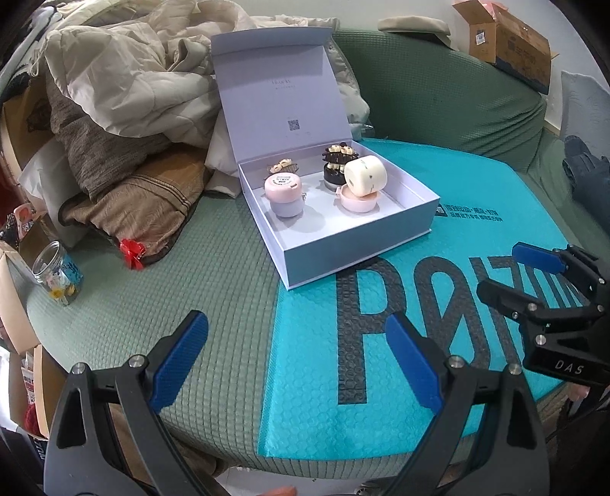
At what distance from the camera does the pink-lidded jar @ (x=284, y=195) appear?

29.0 cm

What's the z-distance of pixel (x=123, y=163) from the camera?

28.5 cm

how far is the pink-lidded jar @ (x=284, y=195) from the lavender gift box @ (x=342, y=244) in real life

10.2 cm

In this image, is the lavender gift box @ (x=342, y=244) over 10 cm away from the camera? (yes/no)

yes

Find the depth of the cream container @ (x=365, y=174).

29.5 cm

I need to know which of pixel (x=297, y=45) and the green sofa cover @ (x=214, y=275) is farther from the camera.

pixel (x=297, y=45)

